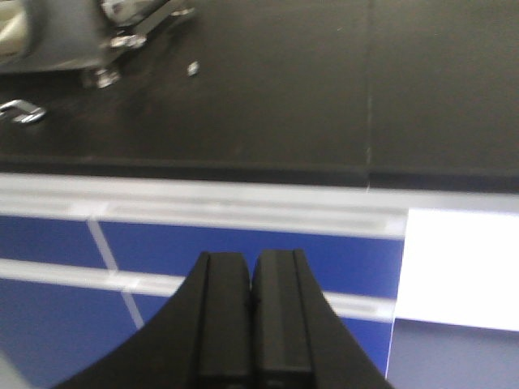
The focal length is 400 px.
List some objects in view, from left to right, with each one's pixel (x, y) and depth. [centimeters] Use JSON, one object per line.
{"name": "small silver metal part", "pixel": [31, 113], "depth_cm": 54.3}
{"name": "gray metal machine", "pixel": [87, 36], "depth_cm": 55.6}
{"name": "small silver metal part", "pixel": [99, 78], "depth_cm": 59.9}
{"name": "small silver metal part", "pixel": [131, 41], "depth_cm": 58.4}
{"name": "small silver metal part", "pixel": [193, 69], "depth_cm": 60.8}

